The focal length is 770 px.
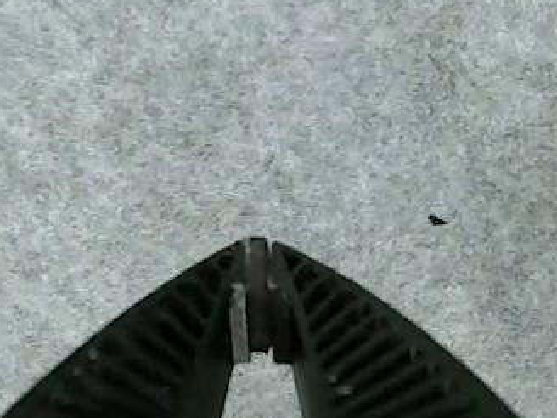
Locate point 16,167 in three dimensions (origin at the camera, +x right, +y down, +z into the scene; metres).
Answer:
(-0.090, -0.014, 0.268)

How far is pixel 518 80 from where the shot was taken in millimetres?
245

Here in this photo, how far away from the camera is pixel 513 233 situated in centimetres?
25.8

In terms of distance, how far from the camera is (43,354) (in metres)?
0.280

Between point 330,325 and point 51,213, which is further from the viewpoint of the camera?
point 51,213

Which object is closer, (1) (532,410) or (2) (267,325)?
(2) (267,325)

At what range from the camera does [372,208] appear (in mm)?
260

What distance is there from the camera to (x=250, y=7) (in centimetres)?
24.8

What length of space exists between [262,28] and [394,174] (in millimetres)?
65

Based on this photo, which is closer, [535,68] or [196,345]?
[196,345]

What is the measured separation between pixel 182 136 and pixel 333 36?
0.200 feet

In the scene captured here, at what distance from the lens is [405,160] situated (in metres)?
0.255

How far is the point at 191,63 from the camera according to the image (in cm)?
25.4

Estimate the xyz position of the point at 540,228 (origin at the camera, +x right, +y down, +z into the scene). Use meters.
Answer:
(0.087, 0.006, 0.257)

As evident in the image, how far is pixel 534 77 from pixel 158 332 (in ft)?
0.582

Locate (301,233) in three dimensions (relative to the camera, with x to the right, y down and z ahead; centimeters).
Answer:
(0.8, 0.8, 26.5)

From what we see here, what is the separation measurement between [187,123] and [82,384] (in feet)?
0.554

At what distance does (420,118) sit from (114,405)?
0.178 metres

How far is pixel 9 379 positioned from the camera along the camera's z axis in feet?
0.926

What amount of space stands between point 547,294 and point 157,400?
19.6 cm

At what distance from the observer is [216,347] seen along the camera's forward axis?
4.46 inches
